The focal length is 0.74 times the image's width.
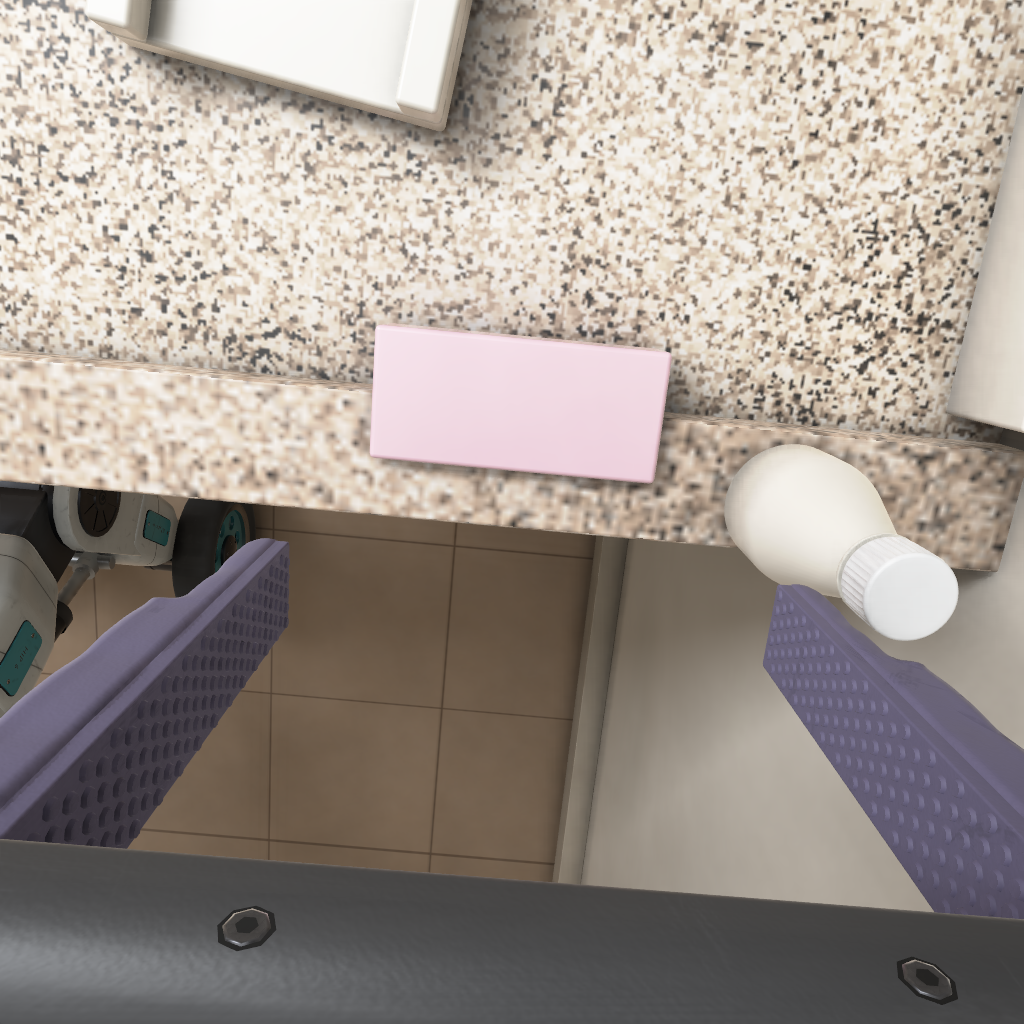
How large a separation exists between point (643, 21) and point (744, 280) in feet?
0.329

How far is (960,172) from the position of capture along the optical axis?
0.959ft

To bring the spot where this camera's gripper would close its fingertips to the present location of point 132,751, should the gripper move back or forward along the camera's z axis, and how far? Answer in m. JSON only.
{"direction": "back", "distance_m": 0.087}

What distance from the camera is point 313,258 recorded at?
0.302 meters

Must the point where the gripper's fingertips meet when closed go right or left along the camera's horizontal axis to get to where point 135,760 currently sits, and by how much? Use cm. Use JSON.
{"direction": "left", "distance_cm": 6.4}

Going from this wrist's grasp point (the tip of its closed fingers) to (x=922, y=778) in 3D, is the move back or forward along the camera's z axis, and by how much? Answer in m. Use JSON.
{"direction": "back", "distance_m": 0.077}

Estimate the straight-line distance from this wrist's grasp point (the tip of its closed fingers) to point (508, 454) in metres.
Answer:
0.098

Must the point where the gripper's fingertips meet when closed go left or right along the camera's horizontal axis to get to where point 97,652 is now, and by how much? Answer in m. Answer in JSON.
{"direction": "left", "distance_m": 0.077}

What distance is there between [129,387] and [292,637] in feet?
3.548

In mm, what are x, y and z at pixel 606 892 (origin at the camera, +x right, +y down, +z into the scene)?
(9, 36, 73)

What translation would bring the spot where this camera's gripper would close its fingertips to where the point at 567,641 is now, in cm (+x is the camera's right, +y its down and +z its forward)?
(9.0, 19.7, 111.1)

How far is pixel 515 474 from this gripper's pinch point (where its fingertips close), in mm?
104

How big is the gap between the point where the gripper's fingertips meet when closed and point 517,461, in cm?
9.8

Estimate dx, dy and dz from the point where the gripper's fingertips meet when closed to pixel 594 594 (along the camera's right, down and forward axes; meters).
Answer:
(0.126, 0.106, 1.016)

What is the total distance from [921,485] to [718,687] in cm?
39.9

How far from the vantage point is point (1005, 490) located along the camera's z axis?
304 mm

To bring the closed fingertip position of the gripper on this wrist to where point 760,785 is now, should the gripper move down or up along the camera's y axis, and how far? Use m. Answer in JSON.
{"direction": "down", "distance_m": 0.170}

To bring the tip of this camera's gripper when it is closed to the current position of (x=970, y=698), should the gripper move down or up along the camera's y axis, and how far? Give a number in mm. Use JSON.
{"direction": "down", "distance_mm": 53}

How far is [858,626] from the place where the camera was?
1.396ft

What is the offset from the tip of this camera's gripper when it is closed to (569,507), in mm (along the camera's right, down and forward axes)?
(18, -27, 100)
